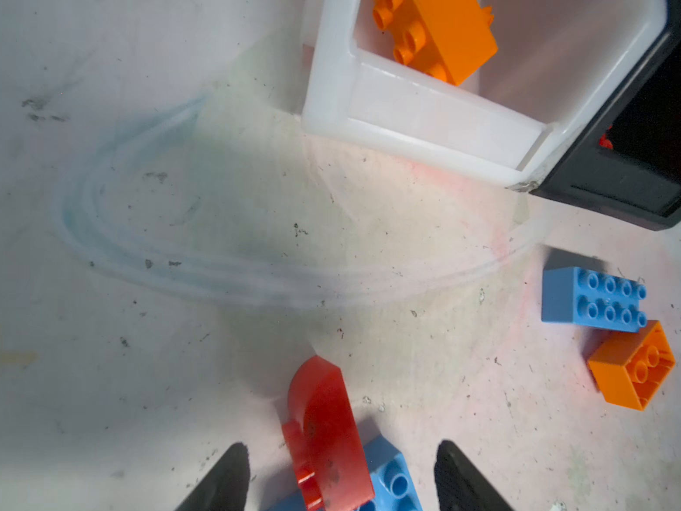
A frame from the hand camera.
If a reach ended at the orange brick at pixel [631, 364] instead of the red lego at pixel [320, 430], which way must the arm go to fix it, left or right?
Answer: Left
In the camera image, which way does the gripper travel when it goes straight from the red lego at pixel [320, 430] over to the orange brick at pixel [631, 364]: right or left?
Answer: Right
To touch the blue lego at pixel [593, 299], would the camera have to travel farther than the red lego at pixel [320, 430] is from it?
Answer: Yes
To move the blue lego at pixel [593, 299] toward the frame edge it is already nearest, should the wrist yaw left or right?
Answer: Left
Would a leftward sideways sweep of the gripper, in the camera's view, be the direction that could clip the blue lego at pixel [593, 299]?
Answer: No
A curtain is lowered over the photo from its top edge. Which of the blue lego at pixel [593, 299] or the red lego at pixel [320, 430] gets covered first?
Answer: The blue lego
